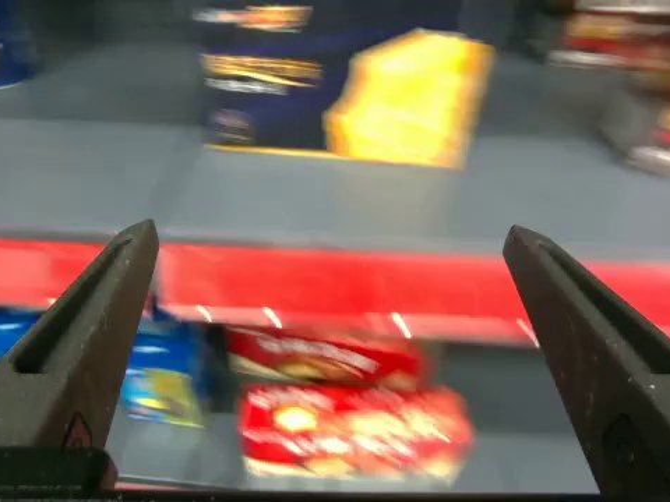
Answer this for the image: pixel (x=200, y=446) closer to the camera than pixel (x=429, y=122)? No.
When you look at this photo, can you tell me which of the two, pixel (x=110, y=264) or pixel (x=494, y=285), is positioned farther away from the camera that took it? Pixel (x=494, y=285).
How far from the camera would you say pixel (x=222, y=423) is? Give it in inches. Around 19.4 in.
What's the range from the camera to pixel (x=189, y=187)? Give it in inches. Around 10.3 in.
What's the depth to pixel (x=321, y=367)? Give it in inches. Around 18.6 in.
Please compute the straight-line distance between pixel (x=222, y=423) and pixel (x=200, y=446). Give it in inches. Around 1.3 in.
Using depth, how far is pixel (x=110, y=264) from pixel (x=321, y=367)? Give it in inches. Around 15.4 in.
